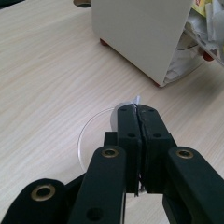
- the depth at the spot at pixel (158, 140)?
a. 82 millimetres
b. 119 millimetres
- a.
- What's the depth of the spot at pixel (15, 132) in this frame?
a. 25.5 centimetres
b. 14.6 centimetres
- a.
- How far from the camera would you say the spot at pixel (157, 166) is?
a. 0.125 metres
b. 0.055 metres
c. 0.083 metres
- c.
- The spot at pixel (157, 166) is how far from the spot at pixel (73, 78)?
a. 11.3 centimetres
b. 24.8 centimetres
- b.
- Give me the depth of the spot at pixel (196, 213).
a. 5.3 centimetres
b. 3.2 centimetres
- a.
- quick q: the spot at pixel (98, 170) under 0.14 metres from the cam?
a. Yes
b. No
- a.
